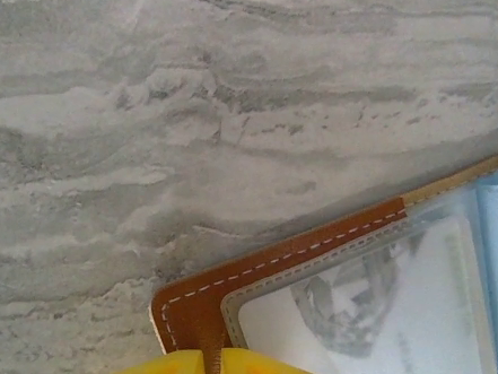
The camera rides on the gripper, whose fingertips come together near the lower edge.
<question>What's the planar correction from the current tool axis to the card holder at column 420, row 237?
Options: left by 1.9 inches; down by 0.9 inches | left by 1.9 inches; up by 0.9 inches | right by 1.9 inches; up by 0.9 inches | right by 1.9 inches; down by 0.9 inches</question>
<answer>right by 1.9 inches; up by 0.9 inches</answer>
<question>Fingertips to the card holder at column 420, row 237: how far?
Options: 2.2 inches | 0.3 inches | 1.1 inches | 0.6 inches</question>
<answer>2.2 inches</answer>
